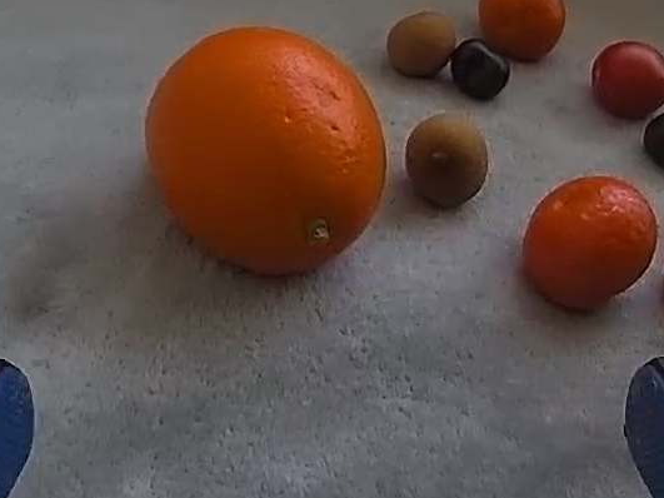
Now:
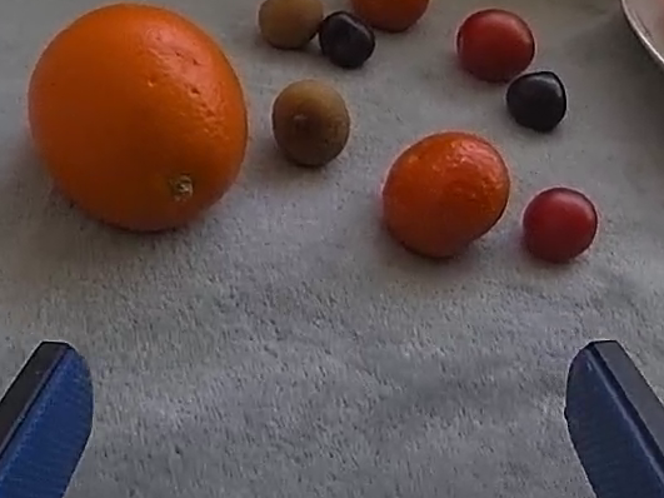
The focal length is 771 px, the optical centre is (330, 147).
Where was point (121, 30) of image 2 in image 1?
[253, 56]
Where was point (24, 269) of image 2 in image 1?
[138, 311]
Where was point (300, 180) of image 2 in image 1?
[436, 222]
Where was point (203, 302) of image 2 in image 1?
[334, 355]
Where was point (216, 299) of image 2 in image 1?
[349, 352]
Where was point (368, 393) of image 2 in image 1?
[508, 459]
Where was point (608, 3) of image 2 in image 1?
out of view
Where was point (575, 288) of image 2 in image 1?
out of view
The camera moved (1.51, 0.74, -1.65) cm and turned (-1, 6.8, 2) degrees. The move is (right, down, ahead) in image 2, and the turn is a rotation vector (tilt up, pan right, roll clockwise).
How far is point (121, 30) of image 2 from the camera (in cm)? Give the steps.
In image 1: (253, 56)
Lens distortion: too large to triangulate
Estimated depth: about 20.9 cm
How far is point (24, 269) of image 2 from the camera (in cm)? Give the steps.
In image 1: (138, 311)
Lens distortion: too large to triangulate
Estimated depth: about 20.5 cm
